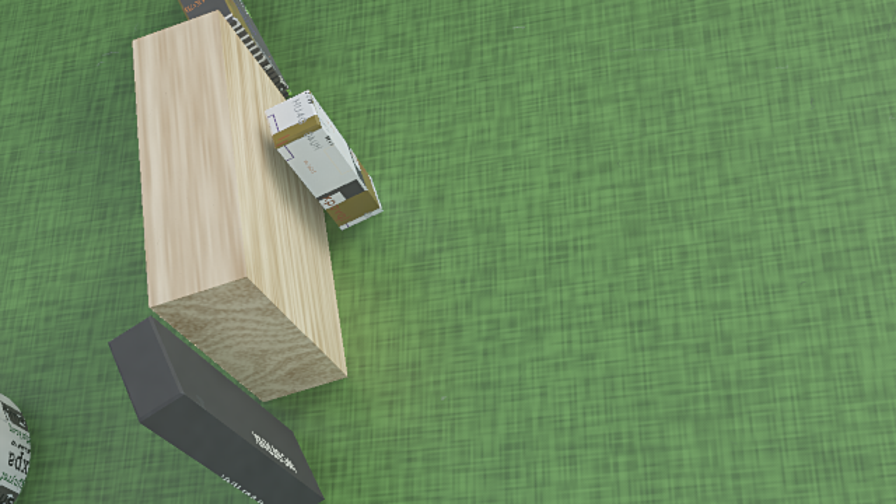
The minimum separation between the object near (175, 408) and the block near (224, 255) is 0.6in.
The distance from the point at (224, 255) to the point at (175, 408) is 2.3in.
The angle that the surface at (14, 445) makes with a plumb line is 0 deg.
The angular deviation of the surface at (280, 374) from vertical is 0 deg.
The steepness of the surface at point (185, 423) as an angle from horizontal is 90 deg.
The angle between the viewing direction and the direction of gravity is 32 deg.
